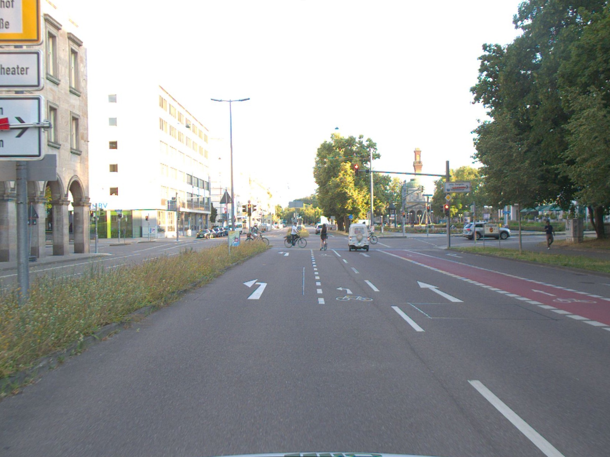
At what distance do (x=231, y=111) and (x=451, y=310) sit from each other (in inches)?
1069

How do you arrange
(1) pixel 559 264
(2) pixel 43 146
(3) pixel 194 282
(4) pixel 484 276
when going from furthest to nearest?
1. (1) pixel 559 264
2. (4) pixel 484 276
3. (3) pixel 194 282
4. (2) pixel 43 146

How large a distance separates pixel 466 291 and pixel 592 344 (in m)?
6.55

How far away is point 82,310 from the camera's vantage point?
27.8 feet

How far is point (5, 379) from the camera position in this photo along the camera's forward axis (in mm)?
5623

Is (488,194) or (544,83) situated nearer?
(544,83)

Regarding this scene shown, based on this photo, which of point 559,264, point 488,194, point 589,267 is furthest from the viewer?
point 488,194

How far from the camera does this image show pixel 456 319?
10.4 meters

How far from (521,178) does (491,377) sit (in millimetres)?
27240

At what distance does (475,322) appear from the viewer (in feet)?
33.3

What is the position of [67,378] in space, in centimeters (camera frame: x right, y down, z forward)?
(-243, 146, 629)

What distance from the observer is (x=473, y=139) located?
41118 mm

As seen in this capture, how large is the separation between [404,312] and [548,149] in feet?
76.6

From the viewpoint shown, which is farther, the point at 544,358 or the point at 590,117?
the point at 590,117

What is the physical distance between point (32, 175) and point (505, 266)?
64.1ft

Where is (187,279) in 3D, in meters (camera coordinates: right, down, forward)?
(-2.80, 1.16, 14.66)

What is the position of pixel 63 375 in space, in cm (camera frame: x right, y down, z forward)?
(-251, 146, 637)

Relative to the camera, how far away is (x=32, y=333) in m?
6.42

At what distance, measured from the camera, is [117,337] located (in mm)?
8532

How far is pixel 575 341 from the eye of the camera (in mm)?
8620

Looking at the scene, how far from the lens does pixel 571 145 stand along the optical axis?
22.5m

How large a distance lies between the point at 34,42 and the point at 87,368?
399 cm

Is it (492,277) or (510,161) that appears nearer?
(492,277)
